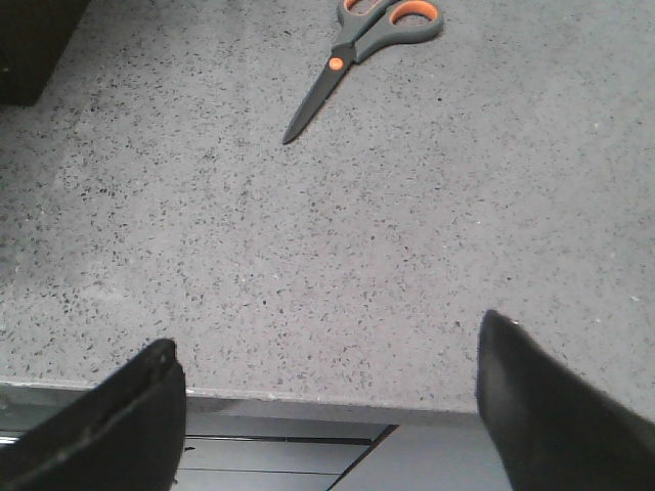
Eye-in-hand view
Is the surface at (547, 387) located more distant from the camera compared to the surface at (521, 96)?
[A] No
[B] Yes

[A]

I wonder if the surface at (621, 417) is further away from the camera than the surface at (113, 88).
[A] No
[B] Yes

[A]

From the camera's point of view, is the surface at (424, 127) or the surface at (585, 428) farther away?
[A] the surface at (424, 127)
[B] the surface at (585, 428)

[A]

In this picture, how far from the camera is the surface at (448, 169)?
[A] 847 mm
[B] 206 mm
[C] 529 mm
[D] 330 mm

[D]

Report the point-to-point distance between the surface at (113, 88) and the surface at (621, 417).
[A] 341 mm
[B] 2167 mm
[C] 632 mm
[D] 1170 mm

[A]

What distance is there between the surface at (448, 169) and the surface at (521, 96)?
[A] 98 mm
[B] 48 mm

[A]

